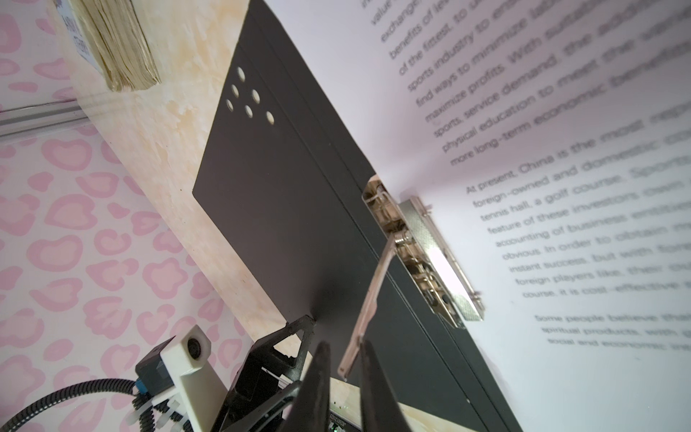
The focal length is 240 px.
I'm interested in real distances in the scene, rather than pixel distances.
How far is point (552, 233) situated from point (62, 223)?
76.2cm

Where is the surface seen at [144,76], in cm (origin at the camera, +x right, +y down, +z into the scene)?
(-17.4, -11.5, 21.2)

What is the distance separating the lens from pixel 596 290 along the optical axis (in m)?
0.090

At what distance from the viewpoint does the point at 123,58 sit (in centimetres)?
19.6

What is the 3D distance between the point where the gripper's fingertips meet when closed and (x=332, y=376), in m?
0.302

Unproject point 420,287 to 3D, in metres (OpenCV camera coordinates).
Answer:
(0.046, 0.040, 0.145)

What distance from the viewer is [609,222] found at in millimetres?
78

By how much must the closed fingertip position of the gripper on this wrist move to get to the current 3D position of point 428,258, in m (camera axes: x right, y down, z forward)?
(0.047, -0.029, 0.036)

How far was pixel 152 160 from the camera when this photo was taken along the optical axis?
36.1 cm

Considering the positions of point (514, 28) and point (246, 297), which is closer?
point (514, 28)

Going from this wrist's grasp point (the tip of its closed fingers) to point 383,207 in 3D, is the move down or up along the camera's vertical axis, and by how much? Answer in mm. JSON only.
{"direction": "up", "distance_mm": 55}

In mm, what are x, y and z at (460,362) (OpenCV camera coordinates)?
(77, 90, 160)

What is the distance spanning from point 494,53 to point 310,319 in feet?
0.885

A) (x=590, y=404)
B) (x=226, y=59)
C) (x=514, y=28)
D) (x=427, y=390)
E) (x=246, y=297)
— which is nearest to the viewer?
(x=514, y=28)

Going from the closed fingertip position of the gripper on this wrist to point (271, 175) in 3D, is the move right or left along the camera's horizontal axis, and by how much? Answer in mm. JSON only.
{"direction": "left", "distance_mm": 54}

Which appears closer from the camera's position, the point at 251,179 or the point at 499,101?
the point at 499,101

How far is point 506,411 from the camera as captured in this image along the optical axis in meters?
0.158

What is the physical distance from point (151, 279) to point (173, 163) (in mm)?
393

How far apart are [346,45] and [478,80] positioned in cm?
5.4

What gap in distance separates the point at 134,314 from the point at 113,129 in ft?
1.213

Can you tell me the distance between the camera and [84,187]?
0.520 meters

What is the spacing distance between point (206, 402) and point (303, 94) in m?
0.255

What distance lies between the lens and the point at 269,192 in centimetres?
20.0

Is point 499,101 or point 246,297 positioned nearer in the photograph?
point 499,101

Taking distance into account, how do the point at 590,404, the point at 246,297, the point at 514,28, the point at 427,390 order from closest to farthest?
the point at 514,28 < the point at 590,404 < the point at 427,390 < the point at 246,297

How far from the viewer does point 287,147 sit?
15.8 cm

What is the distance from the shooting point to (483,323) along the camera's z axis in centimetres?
13.1
